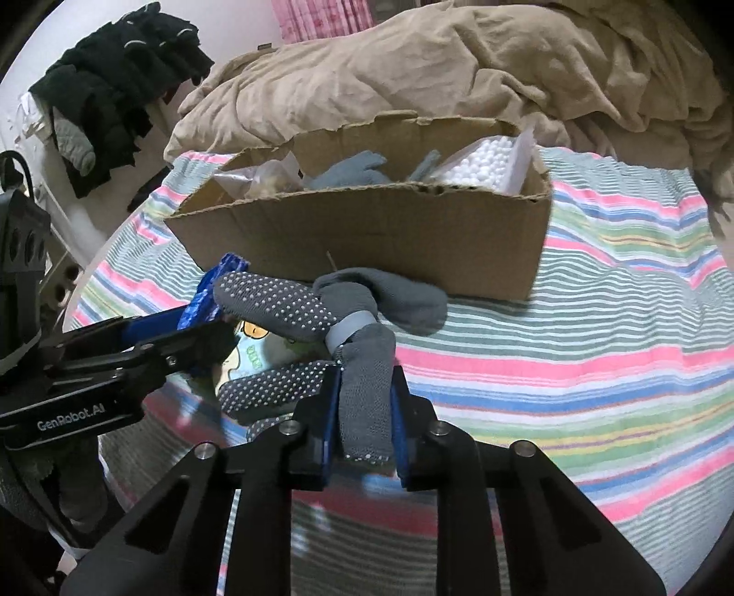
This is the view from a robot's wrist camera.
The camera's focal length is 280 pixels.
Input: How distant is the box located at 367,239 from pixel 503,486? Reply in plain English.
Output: My estimate is 119 mm.
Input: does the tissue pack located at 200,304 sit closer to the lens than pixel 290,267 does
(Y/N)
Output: Y
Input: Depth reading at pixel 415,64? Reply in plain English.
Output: I'd estimate 248 mm.
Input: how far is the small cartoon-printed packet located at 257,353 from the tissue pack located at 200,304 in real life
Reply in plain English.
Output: About 42 mm, straight-line.
